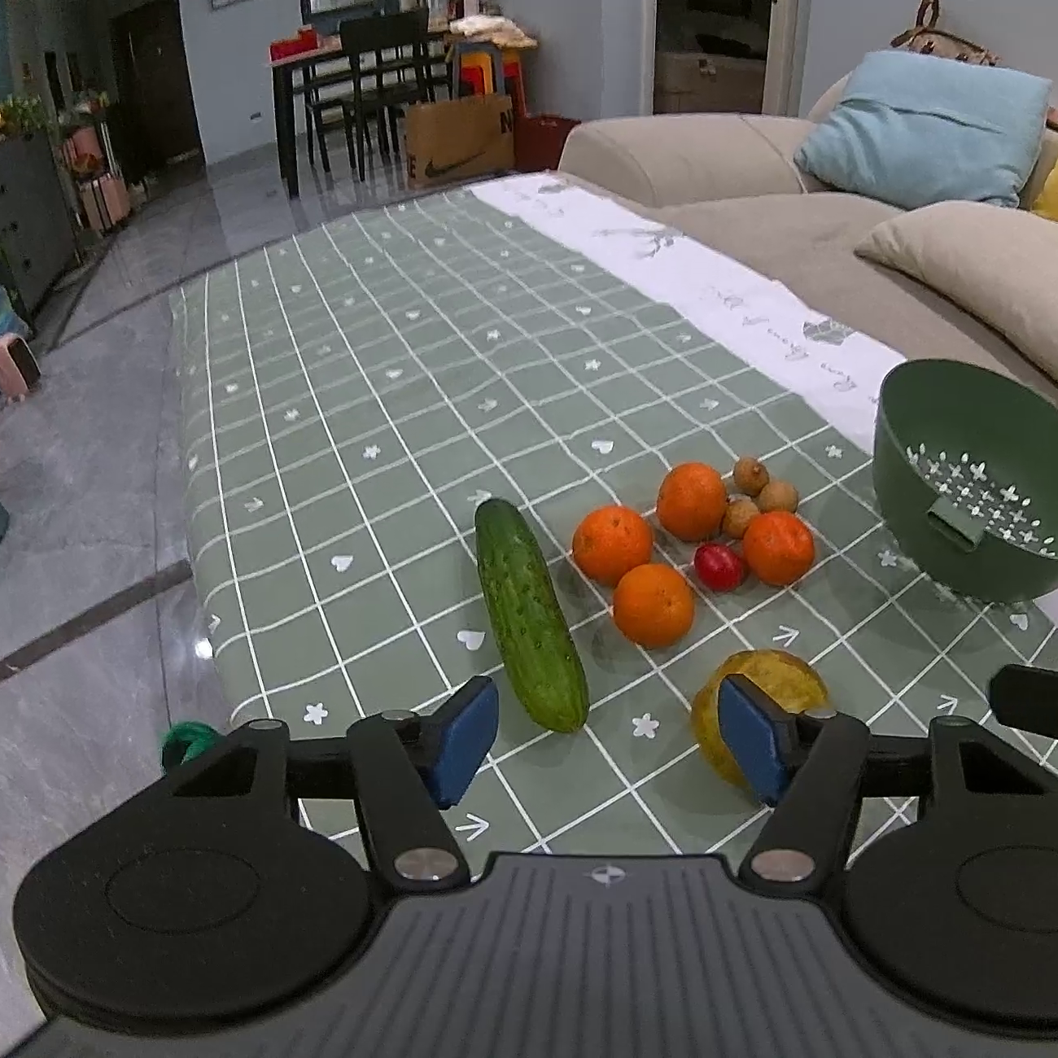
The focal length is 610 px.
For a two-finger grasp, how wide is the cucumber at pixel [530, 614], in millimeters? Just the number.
37
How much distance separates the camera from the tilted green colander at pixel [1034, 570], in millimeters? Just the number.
278
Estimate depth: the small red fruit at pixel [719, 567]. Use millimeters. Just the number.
341
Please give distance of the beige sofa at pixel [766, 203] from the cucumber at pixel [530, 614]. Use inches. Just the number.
32.8
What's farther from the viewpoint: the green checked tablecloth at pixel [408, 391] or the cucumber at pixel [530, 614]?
green checked tablecloth
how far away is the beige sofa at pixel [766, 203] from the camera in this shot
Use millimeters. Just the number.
831
